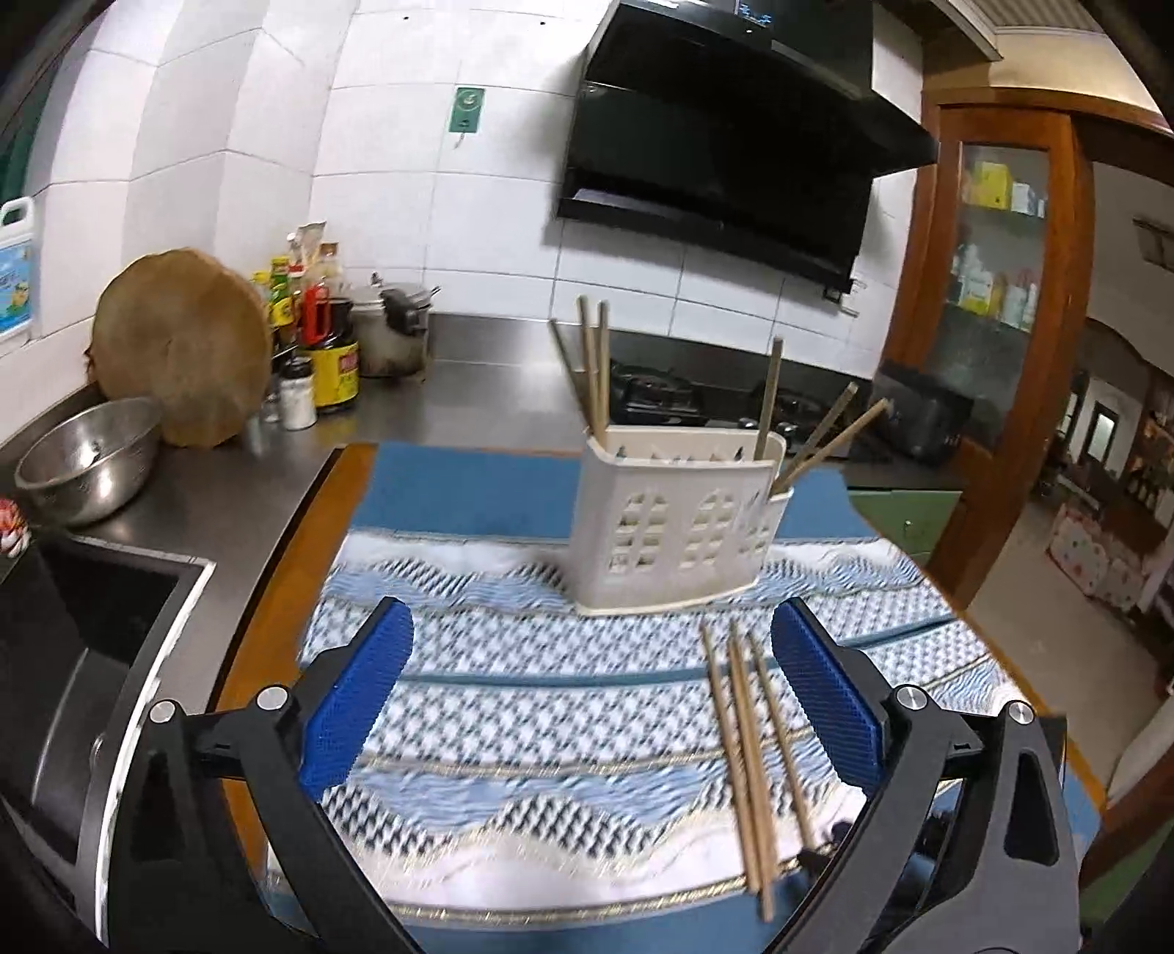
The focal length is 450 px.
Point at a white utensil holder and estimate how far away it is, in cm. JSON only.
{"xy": [679, 518], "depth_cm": 33.7}
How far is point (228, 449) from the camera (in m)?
0.517
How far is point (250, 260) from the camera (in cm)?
60.4
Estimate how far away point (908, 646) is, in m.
0.358
